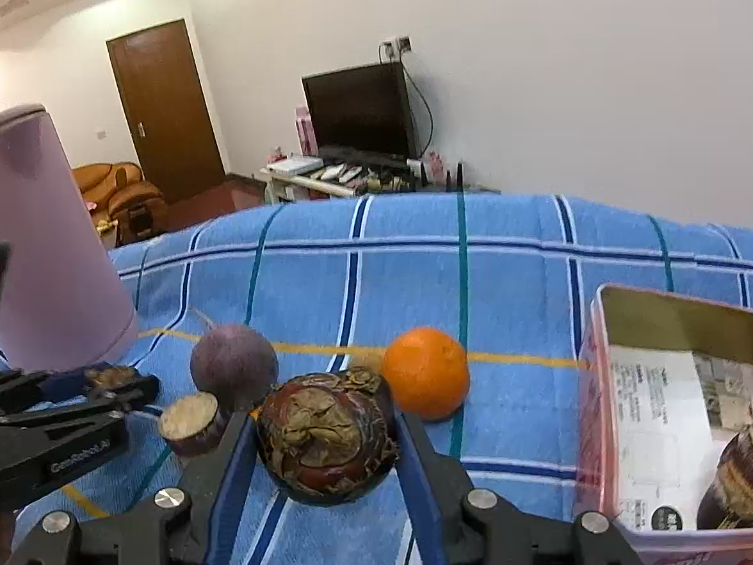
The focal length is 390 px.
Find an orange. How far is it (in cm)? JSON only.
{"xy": [426, 373], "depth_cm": 18.4}
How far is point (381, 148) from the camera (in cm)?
169.5
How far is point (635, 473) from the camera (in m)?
0.14
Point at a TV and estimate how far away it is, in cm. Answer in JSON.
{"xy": [358, 107], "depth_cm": 167.9}
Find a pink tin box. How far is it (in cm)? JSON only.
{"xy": [636, 318], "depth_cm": 18.3}
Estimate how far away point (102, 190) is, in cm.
311.6
